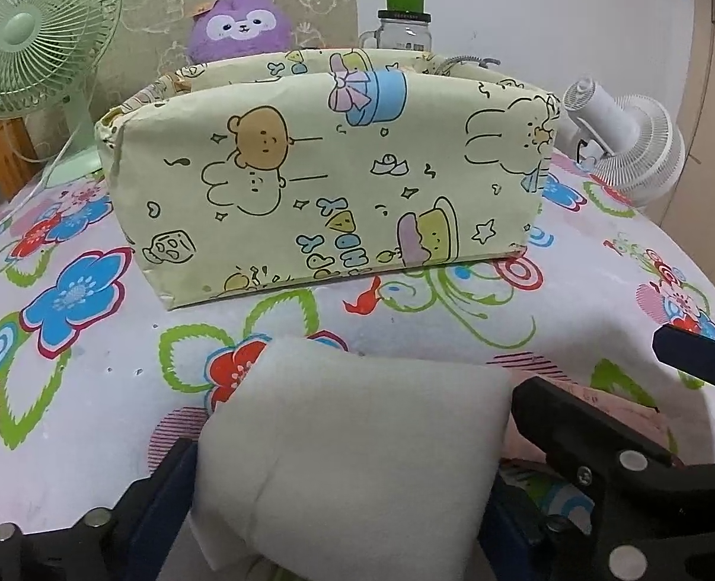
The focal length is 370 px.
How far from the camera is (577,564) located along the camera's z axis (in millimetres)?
45

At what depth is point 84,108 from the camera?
0.327m

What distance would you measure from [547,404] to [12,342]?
0.265 m

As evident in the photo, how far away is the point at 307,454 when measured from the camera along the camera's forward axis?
0.285 ft

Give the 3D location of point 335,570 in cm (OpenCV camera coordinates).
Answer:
(-0.4, 6.5, 6.7)

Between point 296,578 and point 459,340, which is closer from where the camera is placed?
point 296,578

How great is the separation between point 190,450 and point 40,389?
0.372 feet

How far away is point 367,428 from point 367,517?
0.024 metres

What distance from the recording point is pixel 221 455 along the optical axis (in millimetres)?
90

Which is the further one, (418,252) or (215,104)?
(418,252)

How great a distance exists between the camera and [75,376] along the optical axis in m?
0.132

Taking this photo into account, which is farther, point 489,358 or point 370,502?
point 489,358

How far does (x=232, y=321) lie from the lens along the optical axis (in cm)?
15.8

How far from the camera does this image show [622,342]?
0.157 metres

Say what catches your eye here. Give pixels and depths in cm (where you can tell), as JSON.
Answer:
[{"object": "pale green fabric storage box", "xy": [322, 181], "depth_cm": 13.4}, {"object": "purple plush toy", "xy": [242, 24]}, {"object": "white fan", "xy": [630, 140]}, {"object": "green desk fan", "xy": [25, 45]}]

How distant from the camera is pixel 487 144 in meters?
0.139

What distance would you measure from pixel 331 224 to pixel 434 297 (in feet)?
0.198

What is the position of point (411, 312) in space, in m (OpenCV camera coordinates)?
(0.024, 0.010, 0.163)
